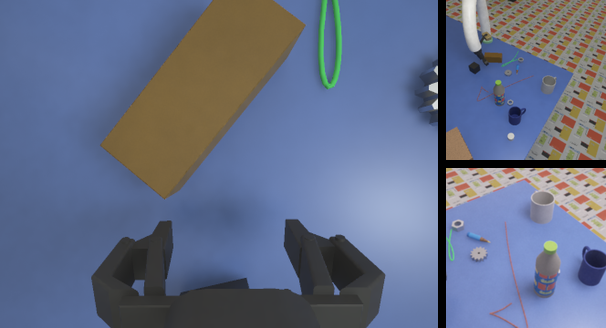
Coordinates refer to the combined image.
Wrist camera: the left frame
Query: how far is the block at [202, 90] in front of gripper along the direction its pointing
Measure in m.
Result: 0.015 m.
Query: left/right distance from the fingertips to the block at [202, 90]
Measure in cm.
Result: Left: 1.6 cm.
